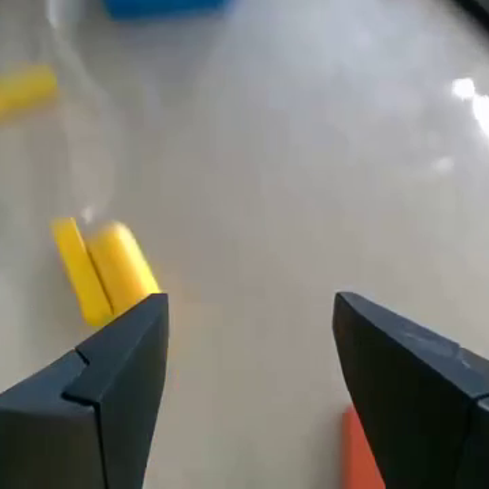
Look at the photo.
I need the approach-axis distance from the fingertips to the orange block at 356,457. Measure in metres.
0.068 m
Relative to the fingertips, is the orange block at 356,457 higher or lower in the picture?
lower
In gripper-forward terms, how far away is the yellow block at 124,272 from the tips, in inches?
5.4 in
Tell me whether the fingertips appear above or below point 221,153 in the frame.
below
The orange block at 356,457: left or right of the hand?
right
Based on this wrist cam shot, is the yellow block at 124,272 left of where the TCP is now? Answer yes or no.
yes
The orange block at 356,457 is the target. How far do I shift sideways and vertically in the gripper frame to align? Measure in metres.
0.056 m to the right, 0.119 m down
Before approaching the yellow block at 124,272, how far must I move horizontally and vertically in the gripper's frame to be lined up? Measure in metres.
0.066 m to the left, 0.051 m down
